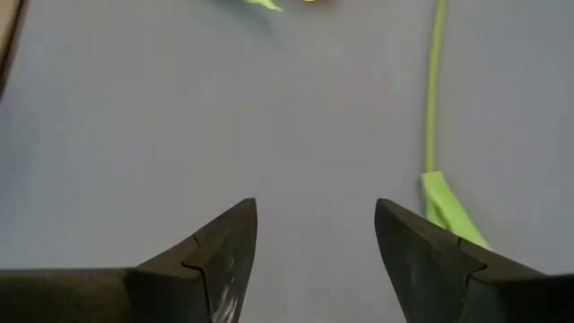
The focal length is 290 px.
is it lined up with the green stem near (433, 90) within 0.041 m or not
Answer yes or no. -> No
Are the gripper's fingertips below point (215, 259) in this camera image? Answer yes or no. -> No
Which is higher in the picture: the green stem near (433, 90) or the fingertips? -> The green stem near (433, 90)
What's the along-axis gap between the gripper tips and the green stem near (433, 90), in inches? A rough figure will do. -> 5 in
